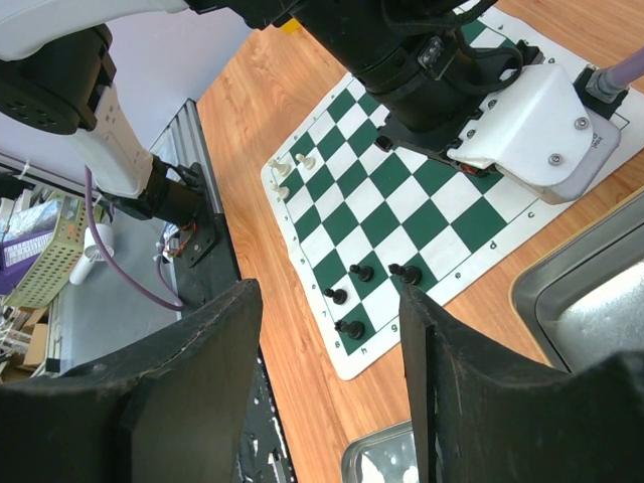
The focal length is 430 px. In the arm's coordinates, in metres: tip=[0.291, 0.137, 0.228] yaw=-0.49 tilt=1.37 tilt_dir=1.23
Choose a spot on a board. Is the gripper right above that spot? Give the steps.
Board: at (380, 208)
Spot straight below the gripper: (520, 370)
Offset right in the image: about -0.112 m
Offset up in the image: about 0.169 m
Image right, in the arm's axes = (cos(yaw), sin(yaw)) = (cos(-0.49), sin(-0.49)) = (0.882, -0.471)
Image up, in the arm's axes = (-sin(yaw), cos(yaw)) = (0.471, 0.882)
Move = offset right * image right + offset up * image up = -0.112 * (0.882, -0.471) + 0.169 * (0.471, 0.882) = (-0.019, 0.202) m
New position = tip + move = (0.291, 0.137) + (-0.019, 0.202) = (0.272, 0.339) m
Distance to move = sqrt((-0.019)^2 + 0.202^2) = 0.203 m
Lined up (within 0.02 m)? 0.203 >= 0.02, so no
